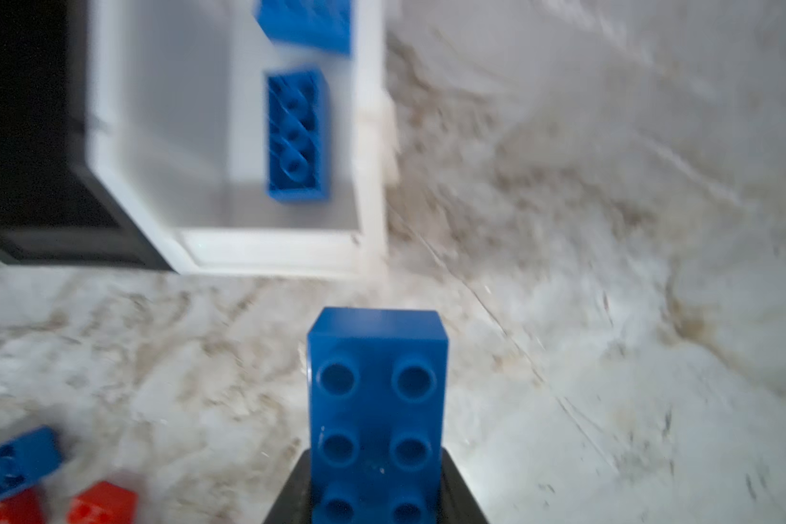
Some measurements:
<question>Would the small blue square brick located at 297,90 make it through a 5 centimetres-wide passage? Reply YES or NO.</question>
<answer>YES</answer>
<question>Please report the distance between the lens and the small blue square brick located at 297,90.</question>
<answer>17.5 centimetres</answer>
